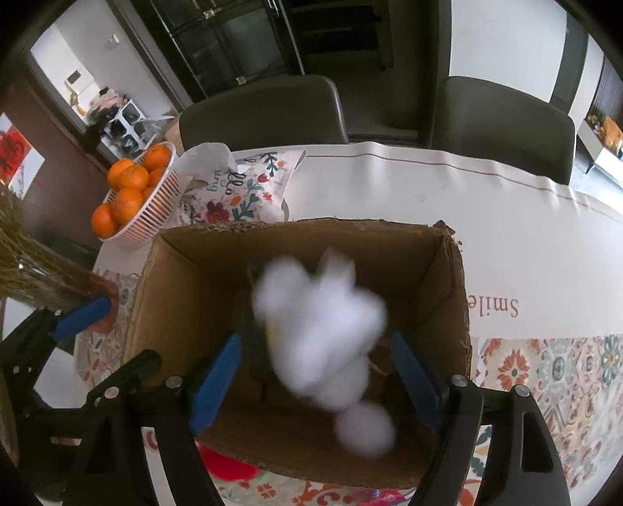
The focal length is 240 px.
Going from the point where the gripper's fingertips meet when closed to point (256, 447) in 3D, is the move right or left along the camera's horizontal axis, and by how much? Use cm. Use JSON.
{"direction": "left", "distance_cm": 3.8}

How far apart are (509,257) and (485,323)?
0.102 metres

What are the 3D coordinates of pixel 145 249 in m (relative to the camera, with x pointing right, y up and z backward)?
(-0.341, 0.038, -0.394)

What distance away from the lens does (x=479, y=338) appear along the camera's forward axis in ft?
0.734

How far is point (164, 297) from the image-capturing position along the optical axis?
0.618 ft

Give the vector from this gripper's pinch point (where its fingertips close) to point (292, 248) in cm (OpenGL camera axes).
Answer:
(-1.7, 5.1, -4.3)

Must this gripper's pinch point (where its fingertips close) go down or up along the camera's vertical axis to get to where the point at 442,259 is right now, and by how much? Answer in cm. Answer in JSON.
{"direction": "up", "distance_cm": 4.2}

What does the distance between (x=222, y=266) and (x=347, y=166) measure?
24.9 centimetres

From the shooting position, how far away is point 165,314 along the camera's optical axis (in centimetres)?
18.8

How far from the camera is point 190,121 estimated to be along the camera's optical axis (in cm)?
40.2

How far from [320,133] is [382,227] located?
0.322 meters

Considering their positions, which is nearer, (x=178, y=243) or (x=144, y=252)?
(x=178, y=243)

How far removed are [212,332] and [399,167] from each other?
13.85 inches

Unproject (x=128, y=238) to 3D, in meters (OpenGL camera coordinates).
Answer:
(-0.359, 0.057, -0.357)

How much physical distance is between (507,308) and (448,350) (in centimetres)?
19.4

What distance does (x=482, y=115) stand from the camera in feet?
0.940

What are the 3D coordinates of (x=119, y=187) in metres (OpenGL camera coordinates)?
(-0.373, 0.154, -0.324)

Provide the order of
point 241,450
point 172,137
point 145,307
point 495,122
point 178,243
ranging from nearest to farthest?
point 241,450 → point 145,307 → point 178,243 → point 495,122 → point 172,137

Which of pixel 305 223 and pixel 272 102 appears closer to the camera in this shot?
pixel 305 223

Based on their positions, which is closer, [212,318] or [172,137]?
[212,318]

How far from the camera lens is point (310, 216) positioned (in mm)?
331

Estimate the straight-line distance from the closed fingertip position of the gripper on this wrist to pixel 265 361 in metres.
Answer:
0.105

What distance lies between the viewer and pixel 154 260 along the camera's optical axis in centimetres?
17.5

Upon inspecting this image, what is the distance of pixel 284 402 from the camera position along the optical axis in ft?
0.769

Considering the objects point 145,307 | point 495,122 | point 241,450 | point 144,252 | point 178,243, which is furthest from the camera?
point 144,252

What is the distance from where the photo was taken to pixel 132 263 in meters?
0.390

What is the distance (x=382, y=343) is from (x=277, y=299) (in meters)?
0.128
